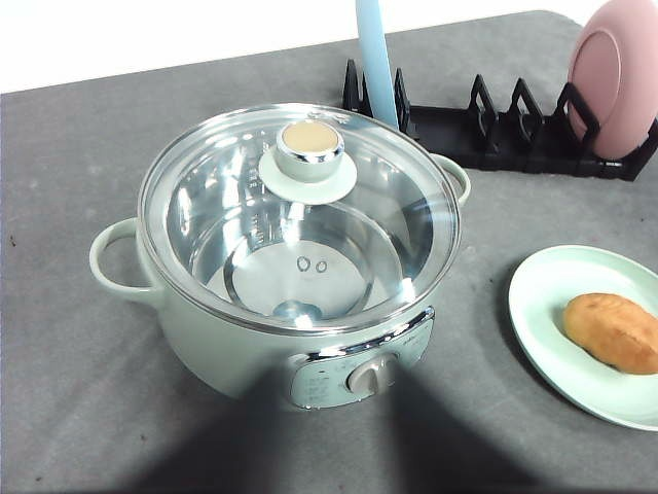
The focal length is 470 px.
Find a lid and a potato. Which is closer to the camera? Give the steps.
Lid: at (336, 198), depth: about 32.2 cm
Potato: at (609, 324), depth: about 42.7 cm
Comparison: 32.2 < 42.7
Answer: lid
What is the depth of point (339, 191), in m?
0.323
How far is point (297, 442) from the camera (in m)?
0.372
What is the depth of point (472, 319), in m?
0.473
